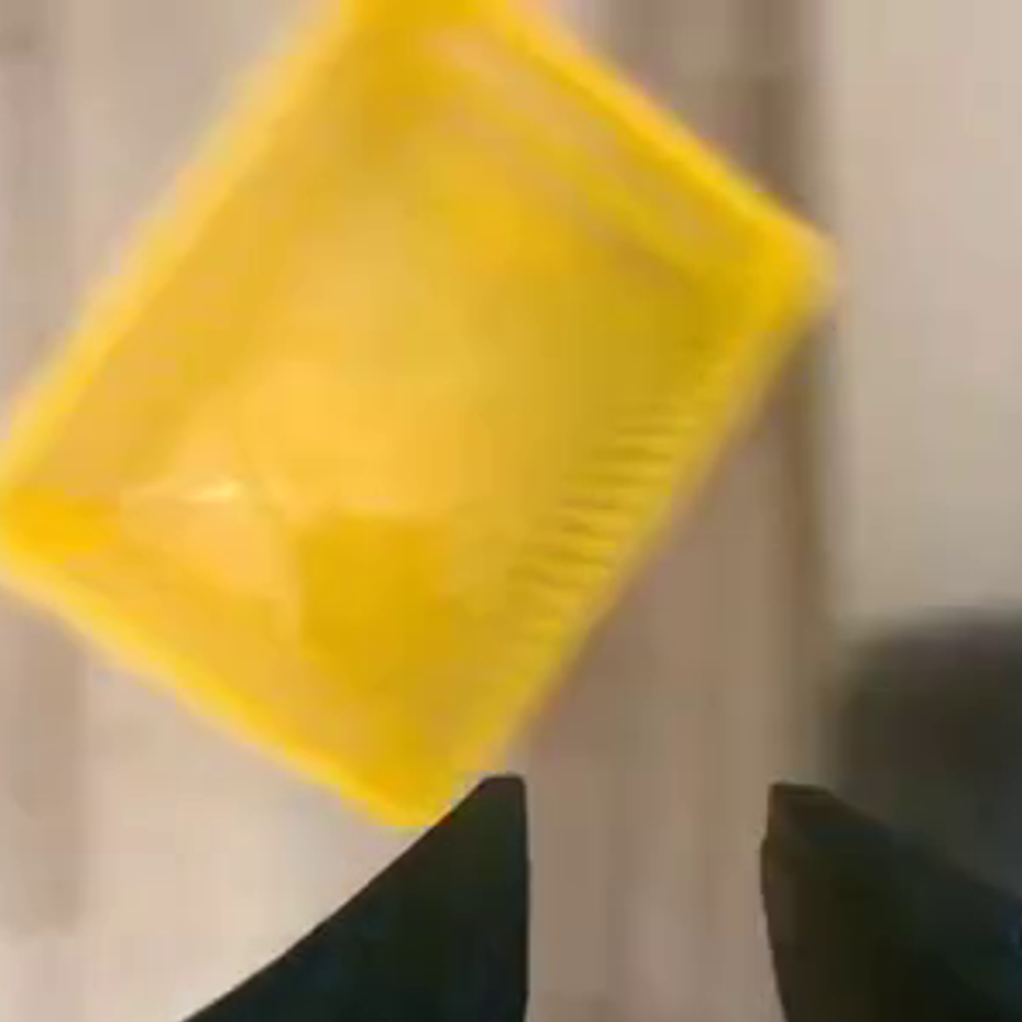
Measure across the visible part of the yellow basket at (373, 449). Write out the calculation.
Real size: about 14.7 cm
Edge pixels: (154, 214), (638, 560)
Size in the image = sqrt((638 - 154)^2 + (560 - 214)^2) = 595 px
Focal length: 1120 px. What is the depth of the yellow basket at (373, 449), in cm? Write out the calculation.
Depth = focal length * real size / size in the image = 1120 * 14.7 / 595 = 27.7 cm
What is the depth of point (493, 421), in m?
0.289
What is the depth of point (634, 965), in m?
0.315
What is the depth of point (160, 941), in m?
0.285
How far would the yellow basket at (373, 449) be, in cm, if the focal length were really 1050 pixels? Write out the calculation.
Depth = focal length * real size / size in the image = 1050 * 14.7 / 595 = 25.9 cm
